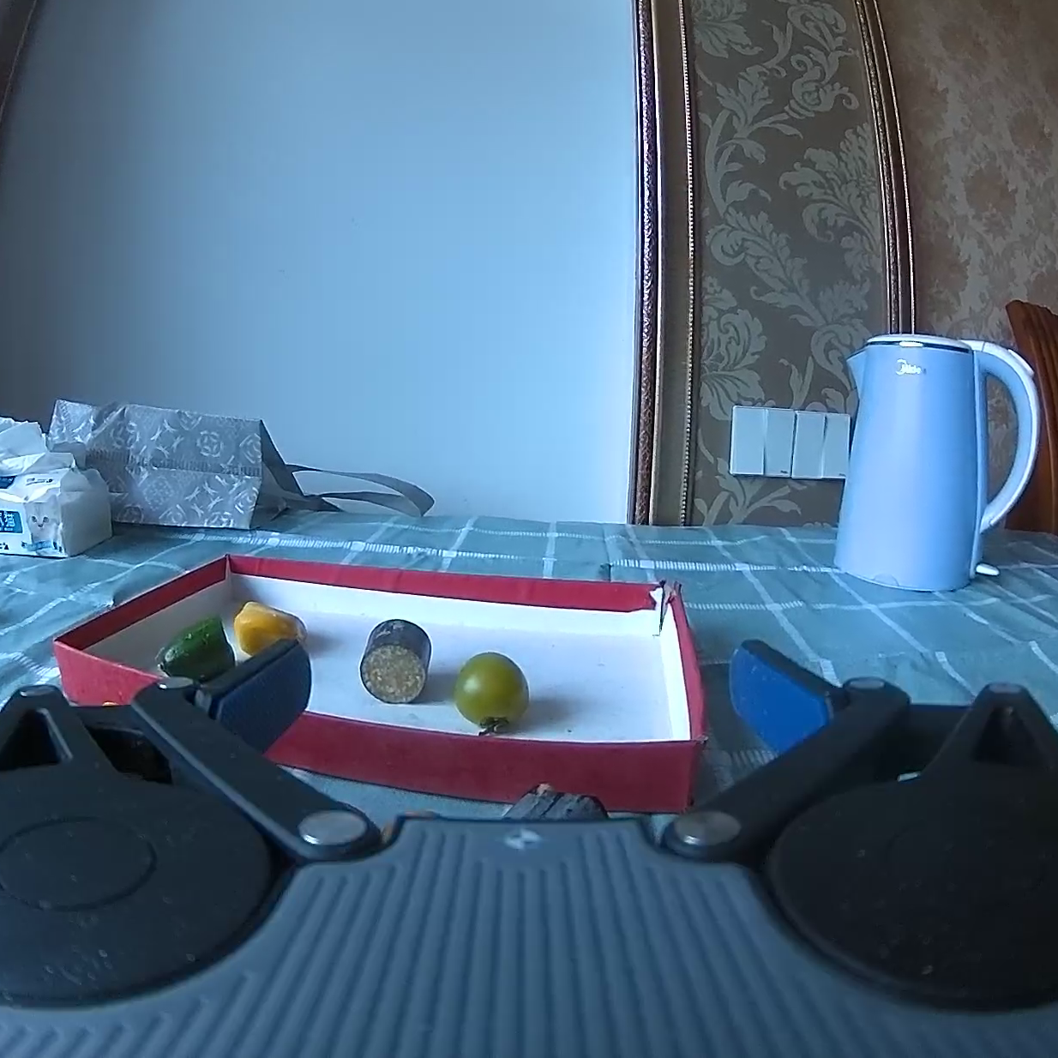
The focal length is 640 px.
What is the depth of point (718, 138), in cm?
74.2
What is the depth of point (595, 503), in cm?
85.1
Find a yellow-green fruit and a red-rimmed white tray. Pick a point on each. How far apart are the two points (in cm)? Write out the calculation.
Yellow-green fruit: at (492, 688), depth ~ 28.2 cm
Red-rimmed white tray: at (611, 727), depth ~ 29.0 cm
Gap across the image ~ 6.1 cm
Depth gap = 29.0 - 28.2 = 0.8 cm
Straight-line distance = sqrt(gap across the image**2 + depth gap**2) = sqrt(6.1**2 + 0.8**2) = 6.2 cm
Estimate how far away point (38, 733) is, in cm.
6.6
